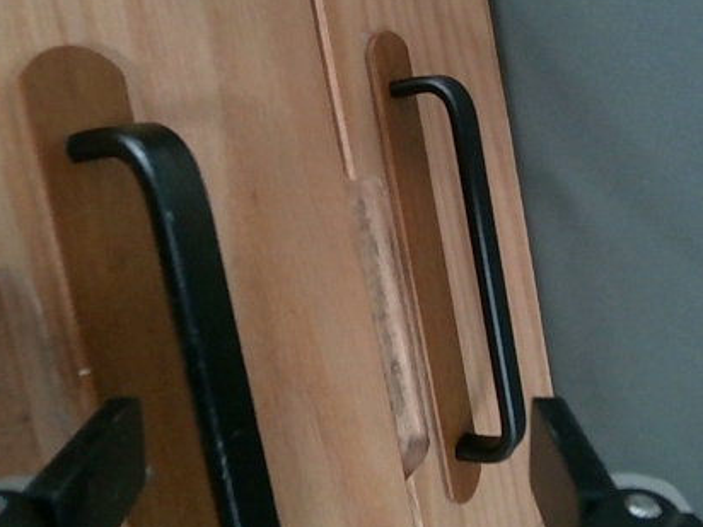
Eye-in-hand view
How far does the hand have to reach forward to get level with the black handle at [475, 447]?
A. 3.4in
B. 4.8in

B

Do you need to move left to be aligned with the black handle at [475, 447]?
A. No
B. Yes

A

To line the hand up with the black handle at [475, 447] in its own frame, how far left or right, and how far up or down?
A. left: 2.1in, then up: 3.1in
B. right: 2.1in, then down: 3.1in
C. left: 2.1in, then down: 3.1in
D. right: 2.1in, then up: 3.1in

B

